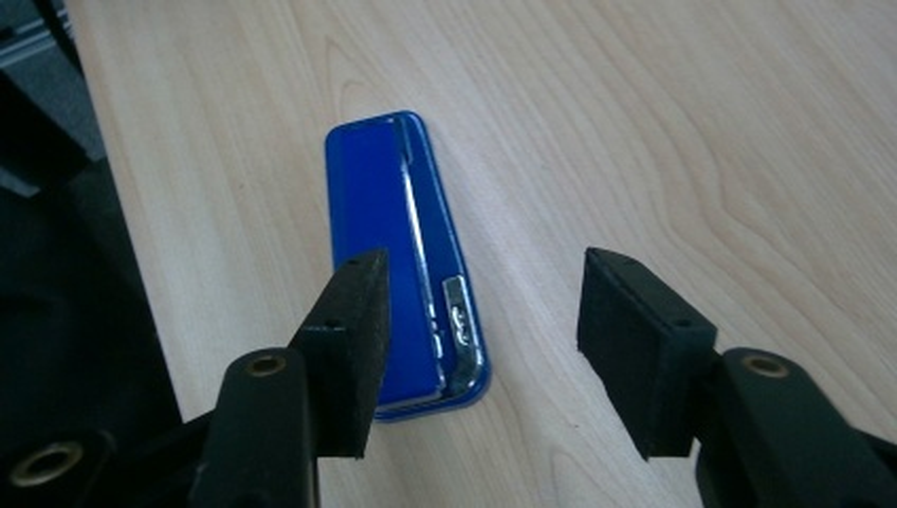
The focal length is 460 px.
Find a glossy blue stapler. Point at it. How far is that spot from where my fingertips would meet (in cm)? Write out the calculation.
Where the fingertips would meet: pixel (483, 280), depth ≈ 11.2 cm
Glossy blue stapler: pixel (383, 187), depth ≈ 19.6 cm
Ahead = object depth - fingertip depth = 19.6 - 11.2 = 8.4 cm
Right of the fingertips ≈ -3.6 cm
Down from the fingertips ≈ -3.5 cm
Total distance = √(ahead² + right² + down²) = √(8.4² + (-3.6)² + (-3.5)²) = 9.8 cm
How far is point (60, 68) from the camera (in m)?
1.077
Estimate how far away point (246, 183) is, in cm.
22.3
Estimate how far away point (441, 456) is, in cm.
18.0
